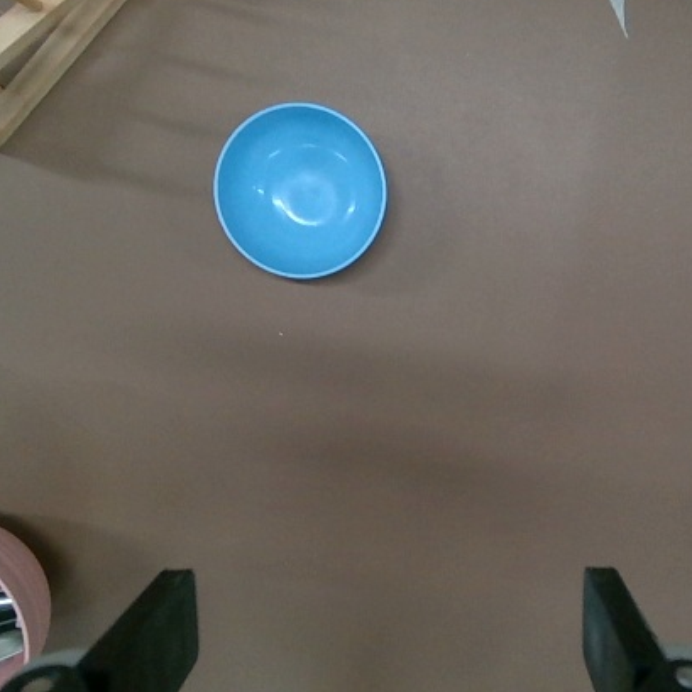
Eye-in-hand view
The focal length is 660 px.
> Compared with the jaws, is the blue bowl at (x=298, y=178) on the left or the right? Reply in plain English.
Left, I think.
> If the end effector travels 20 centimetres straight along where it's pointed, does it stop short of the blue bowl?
Yes.
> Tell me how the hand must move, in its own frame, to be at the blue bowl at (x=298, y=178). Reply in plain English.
Shift 10.4 centimetres to the left, 15.8 centimetres up and 39.8 centimetres forward.
